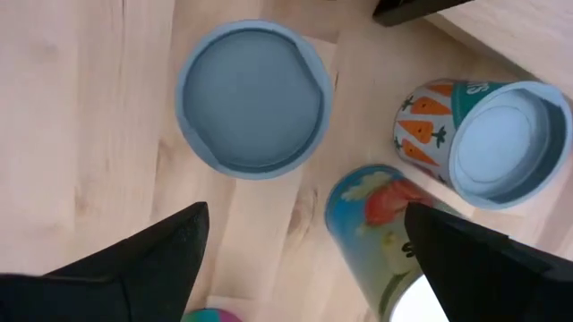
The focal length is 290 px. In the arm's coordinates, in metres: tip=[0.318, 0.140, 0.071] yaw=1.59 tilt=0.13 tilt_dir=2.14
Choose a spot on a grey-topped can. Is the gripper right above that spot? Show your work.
Grey-topped can: pixel (482, 131)
Where the gripper would land: (287, 153)
Error right in the picture ≈ 0.095 m
Error up in the picture ≈ 0.022 m
Picture right, in the arm's axes = (cos(yaw), sin(yaw)) = (cos(1.59), sin(1.59)) = (-0.019, 1.000)
Picture up, in the arm's axes = (-sin(yaw), cos(yaw)) = (-1.000, -0.019)
Move = error right × picture right + error up × picture up = 0.095 × (-0.019, 1.000) + 0.022 × (-1.000, -0.019) = (-0.024, 0.095) m
Goal = tip + move = (0.318, 0.140) + (-0.024, 0.095) = (0.294, 0.235) m
Length of the move = √((-0.024)² + 0.095²) = 0.098 m
Lined up (within 0.02 m)? 0.098 ≥ 0.02, so no
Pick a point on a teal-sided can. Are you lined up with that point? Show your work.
Teal-sided can: pixel (371, 197)
Where the gripper would land: (287, 153)
Error right in the picture ≈ 0.047 m
Error up in the picture ≈ -0.019 m
Picture right, in the arm's axes = (cos(yaw), sin(yaw)) = (cos(1.59), sin(1.59)) = (-0.019, 1.000)
Picture up, in the arm's axes = (-sin(yaw), cos(yaw)) = (-1.000, -0.019)
Move = error right × picture right + error up × picture up = 0.047 × (-0.019, 1.000) + (-0.019) × (-1.000, -0.019) = (0.018, 0.047) m
Goal = tip + move = (0.318, 0.140) + (0.018, 0.047) = (0.336, 0.187) m
Length of the move = √(0.018² + 0.047²) = 0.050 m
Lined up (within 0.02 m)? 0.050 ≥ 0.02, so no
